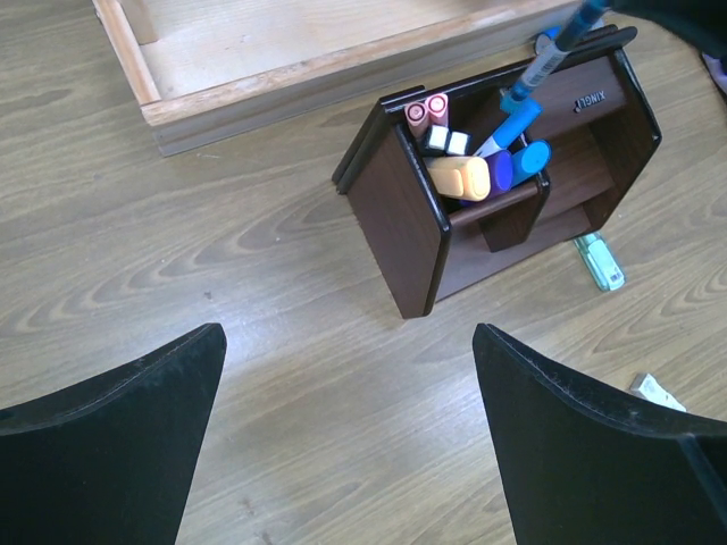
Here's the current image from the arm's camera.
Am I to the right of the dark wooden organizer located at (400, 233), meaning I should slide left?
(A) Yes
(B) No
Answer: (B)
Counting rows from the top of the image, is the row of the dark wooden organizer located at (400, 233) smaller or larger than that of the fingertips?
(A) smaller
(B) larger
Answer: (A)
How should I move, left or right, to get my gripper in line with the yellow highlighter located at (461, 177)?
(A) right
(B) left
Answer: (A)
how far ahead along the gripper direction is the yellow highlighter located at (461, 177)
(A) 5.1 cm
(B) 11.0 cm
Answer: (B)
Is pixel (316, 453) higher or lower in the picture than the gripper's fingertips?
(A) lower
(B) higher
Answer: (A)
